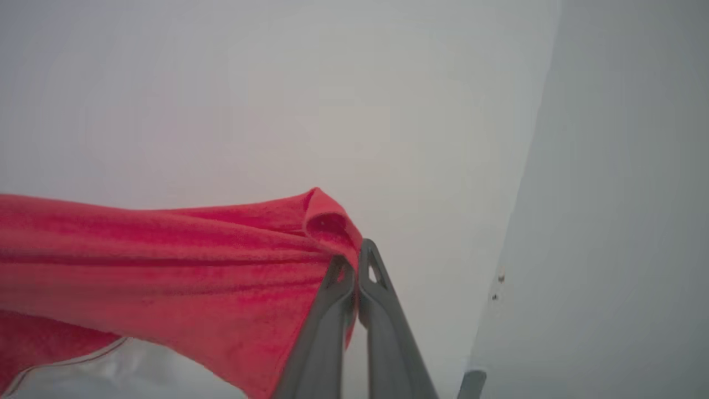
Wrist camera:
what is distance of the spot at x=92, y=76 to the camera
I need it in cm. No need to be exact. 34
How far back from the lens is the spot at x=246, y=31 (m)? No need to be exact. 0.35
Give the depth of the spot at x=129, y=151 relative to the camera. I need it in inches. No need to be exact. 14
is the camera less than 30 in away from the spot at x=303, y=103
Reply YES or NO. YES
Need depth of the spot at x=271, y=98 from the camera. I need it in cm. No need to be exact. 37
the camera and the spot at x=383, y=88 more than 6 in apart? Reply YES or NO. YES
